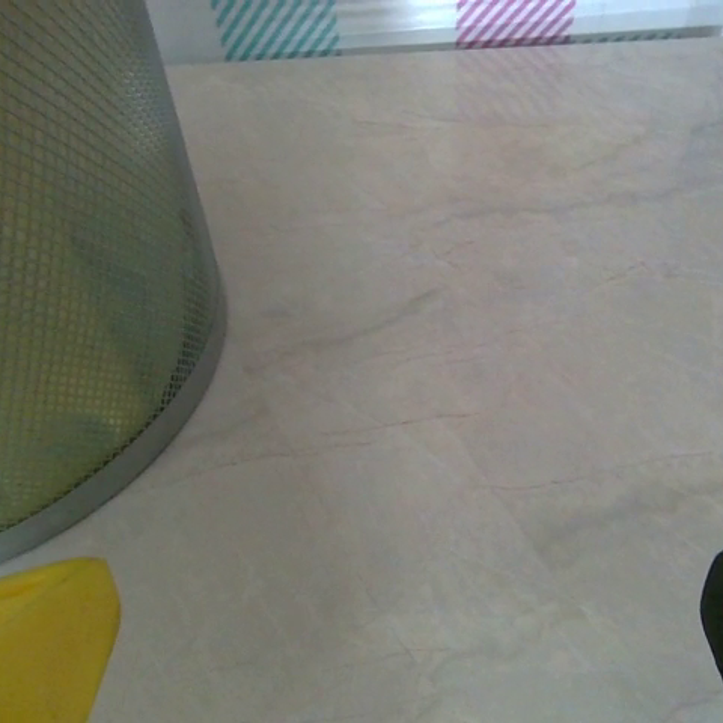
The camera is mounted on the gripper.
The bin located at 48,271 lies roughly 127 mm from the fingertips.
